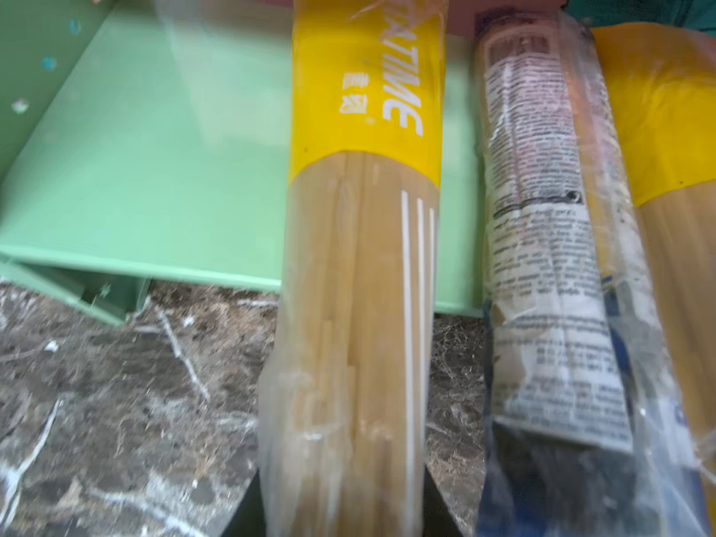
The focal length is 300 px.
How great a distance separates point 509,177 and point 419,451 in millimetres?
121

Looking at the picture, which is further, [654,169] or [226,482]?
[226,482]

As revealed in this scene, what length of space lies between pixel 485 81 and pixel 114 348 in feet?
1.026

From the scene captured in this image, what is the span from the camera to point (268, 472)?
0.066m

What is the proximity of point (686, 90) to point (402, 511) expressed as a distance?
0.239m

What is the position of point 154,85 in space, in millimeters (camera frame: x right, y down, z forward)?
(-117, -98, 168)

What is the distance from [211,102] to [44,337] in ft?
0.720

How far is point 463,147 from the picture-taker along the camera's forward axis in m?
0.181

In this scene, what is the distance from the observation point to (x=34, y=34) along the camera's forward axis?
0.464ft

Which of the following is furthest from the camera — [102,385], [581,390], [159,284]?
[159,284]

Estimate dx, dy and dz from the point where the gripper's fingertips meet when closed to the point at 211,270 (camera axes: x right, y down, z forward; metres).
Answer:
(-0.059, -0.052, 0.039)

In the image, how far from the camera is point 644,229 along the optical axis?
15.0cm

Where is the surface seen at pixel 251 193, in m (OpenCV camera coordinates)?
(-0.054, -0.035, 0.149)

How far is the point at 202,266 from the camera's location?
5.16 inches

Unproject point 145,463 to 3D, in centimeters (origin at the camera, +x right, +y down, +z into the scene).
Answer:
(-15.0, 12.8, 19.8)

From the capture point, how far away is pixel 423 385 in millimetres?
74

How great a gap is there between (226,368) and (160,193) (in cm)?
14.0

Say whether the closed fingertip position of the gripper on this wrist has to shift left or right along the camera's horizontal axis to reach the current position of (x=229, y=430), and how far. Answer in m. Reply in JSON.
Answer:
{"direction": "left", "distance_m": 0.088}

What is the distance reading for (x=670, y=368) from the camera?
0.110 meters

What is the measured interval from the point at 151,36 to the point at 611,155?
10.33 inches

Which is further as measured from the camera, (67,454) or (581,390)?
(67,454)

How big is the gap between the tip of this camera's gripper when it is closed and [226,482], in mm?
163

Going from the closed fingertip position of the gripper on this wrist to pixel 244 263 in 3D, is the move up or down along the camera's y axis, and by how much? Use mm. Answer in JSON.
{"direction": "up", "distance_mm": 55}

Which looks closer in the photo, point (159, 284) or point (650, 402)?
point (650, 402)

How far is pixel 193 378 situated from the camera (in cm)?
22.4

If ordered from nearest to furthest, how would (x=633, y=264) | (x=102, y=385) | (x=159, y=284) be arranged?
(x=633, y=264)
(x=102, y=385)
(x=159, y=284)

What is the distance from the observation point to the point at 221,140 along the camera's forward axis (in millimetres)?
159
